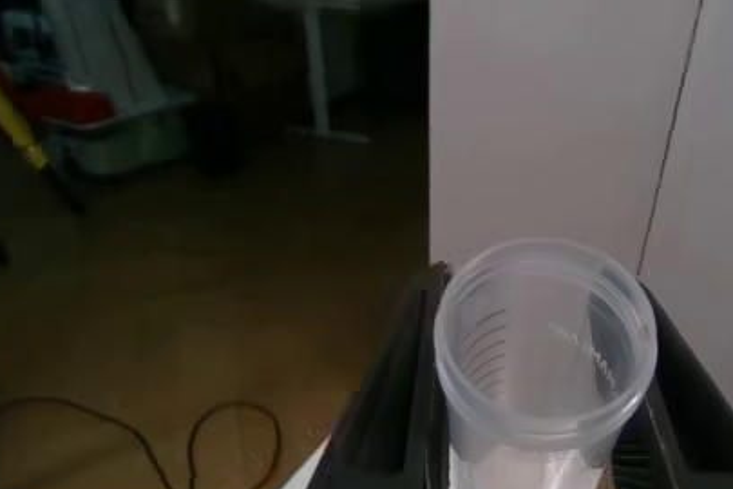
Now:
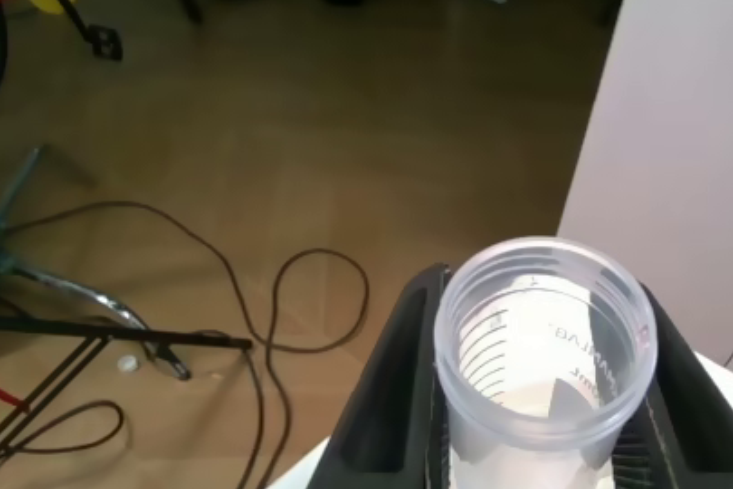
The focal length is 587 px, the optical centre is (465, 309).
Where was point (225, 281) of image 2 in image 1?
[139, 453]
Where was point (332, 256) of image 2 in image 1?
[240, 407]
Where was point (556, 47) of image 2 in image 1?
[417, 175]
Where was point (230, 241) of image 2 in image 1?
[140, 414]
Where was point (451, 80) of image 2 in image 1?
[328, 222]
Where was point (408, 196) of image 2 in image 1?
[304, 335]
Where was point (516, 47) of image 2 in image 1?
[382, 181]
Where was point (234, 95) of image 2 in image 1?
[125, 274]
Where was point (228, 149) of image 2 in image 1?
[126, 327]
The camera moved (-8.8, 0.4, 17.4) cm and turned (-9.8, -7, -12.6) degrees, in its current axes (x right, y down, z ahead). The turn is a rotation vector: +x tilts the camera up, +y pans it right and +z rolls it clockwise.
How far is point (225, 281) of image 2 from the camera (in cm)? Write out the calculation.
In image 1: (139, 453)
Lens distortion: small
With the camera's turn undone = (139, 453) rotated by (9.8, 7, 12.6) degrees = (220, 284)
Disparity in x = 220 - 225 = -5 px, too small to triangulate
Estimated depth ≈ 137.5 cm
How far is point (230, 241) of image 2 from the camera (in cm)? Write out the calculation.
In image 1: (140, 414)
Lens distortion: small
With the camera's turn undone = (140, 414) rotated by (9.8, 7, 12.6) degrees = (226, 249)
Disparity in y = 249 - 241 = 8 px, too small to triangulate
Estimated depth ≈ 147.0 cm
